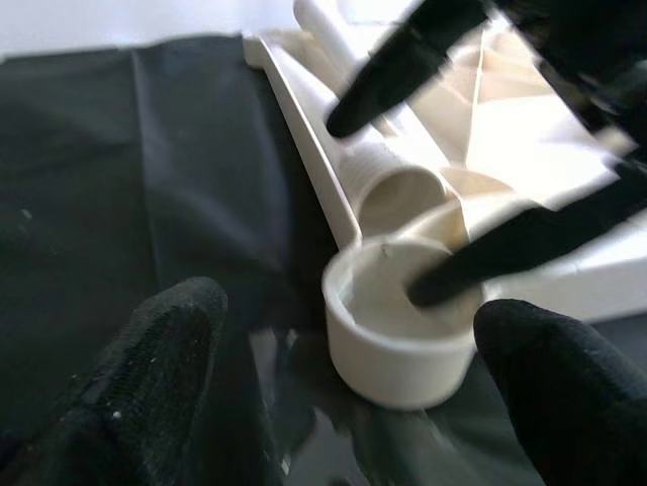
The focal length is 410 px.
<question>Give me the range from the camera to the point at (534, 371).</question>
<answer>Around 77 mm.</answer>
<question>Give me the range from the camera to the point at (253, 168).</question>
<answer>Around 311 mm.</answer>
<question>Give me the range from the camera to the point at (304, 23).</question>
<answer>Around 466 mm.</answer>
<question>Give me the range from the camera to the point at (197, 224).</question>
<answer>Around 257 mm.</answer>
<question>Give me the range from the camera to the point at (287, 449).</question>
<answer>Around 150 mm.</answer>
